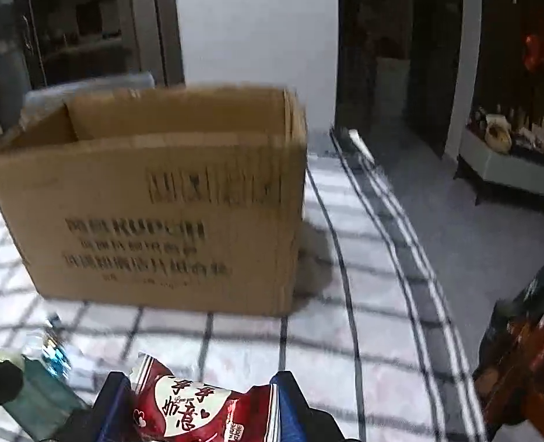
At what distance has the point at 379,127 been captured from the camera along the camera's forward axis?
10.010ft

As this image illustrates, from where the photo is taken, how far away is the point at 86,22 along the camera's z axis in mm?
3060

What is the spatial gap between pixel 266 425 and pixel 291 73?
1410 millimetres

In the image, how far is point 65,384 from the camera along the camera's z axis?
0.212 metres

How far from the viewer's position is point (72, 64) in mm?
2896

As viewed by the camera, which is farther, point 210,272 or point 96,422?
point 210,272

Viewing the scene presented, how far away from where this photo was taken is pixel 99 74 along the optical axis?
2.997 m

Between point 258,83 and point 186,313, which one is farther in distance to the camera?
point 258,83

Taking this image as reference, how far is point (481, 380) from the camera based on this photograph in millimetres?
336

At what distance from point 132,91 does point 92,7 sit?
3805 millimetres

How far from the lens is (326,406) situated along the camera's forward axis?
0.224m

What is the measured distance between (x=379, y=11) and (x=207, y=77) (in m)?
2.595

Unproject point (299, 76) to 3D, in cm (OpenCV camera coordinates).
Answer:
(12.7, -57.4, 134.8)

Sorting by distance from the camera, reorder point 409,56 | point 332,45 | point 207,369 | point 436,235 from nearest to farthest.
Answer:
point 207,369 → point 332,45 → point 436,235 → point 409,56

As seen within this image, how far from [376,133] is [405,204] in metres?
1.152

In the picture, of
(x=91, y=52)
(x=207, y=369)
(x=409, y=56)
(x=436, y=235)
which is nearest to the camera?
(x=207, y=369)

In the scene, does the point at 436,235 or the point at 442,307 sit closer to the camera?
the point at 442,307

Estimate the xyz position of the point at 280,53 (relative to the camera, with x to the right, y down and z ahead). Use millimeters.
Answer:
(58, -651, 1299)

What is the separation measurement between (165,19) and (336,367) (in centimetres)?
137.9

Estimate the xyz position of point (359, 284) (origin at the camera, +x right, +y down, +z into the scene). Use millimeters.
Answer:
(83, 57, 329)

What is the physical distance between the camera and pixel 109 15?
3057mm

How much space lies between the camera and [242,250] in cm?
24.5

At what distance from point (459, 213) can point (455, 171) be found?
0.566 m
